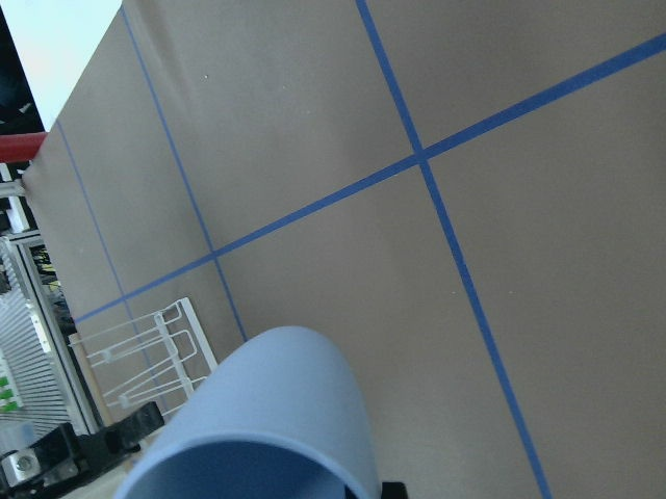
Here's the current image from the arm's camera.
- depth reading for the spot at pixel 299,242 (centimetres): 60
- depth at the spot at pixel 77,64 (centimetres): 87
- the spot at pixel 113,268 or the spot at pixel 201,88 farther away: spot at pixel 113,268
- sensor-to-spot at pixel 121,244 distance (centimetres): 90
- the spot at pixel 244,23 range from camera (centimetres): 56
